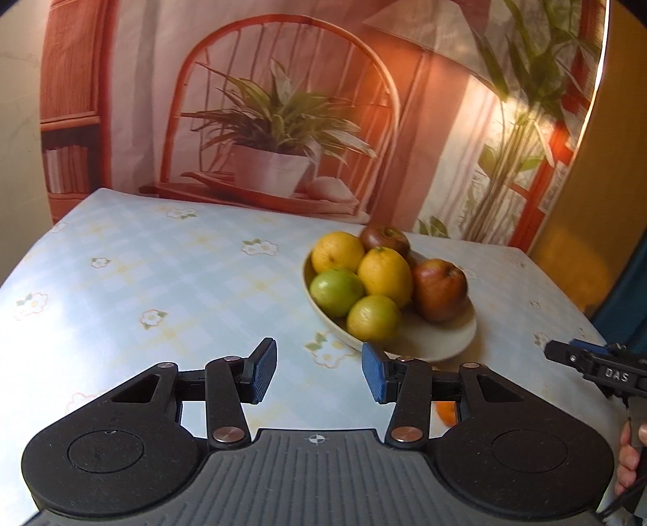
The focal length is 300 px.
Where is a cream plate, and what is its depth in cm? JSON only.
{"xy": [432, 342], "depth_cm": 26.1}
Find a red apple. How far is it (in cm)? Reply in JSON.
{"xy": [439, 298], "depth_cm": 26.6}
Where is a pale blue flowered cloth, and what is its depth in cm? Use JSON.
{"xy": [133, 283], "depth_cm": 23.5}
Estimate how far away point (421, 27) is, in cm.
35.4
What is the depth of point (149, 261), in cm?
26.6
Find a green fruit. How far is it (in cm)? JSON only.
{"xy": [335, 289], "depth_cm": 24.7}
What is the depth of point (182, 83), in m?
0.377
